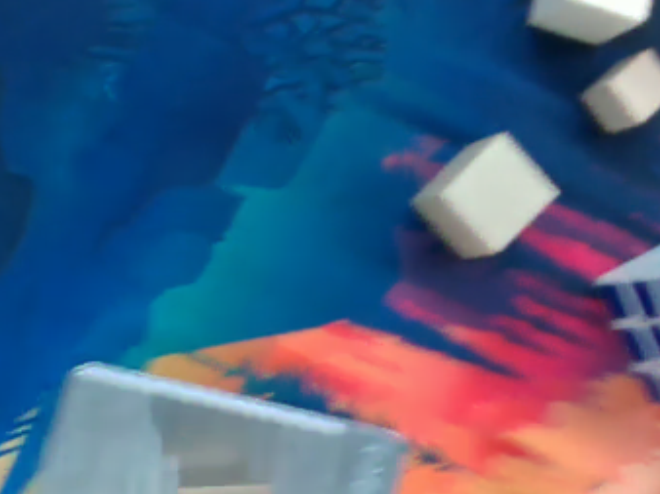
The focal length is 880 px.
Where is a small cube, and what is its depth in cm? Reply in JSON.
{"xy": [629, 94], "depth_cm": 32.7}
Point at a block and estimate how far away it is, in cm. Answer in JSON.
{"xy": [491, 192], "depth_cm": 30.9}
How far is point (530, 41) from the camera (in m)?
0.341
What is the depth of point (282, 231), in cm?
32.8
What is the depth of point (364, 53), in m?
0.332
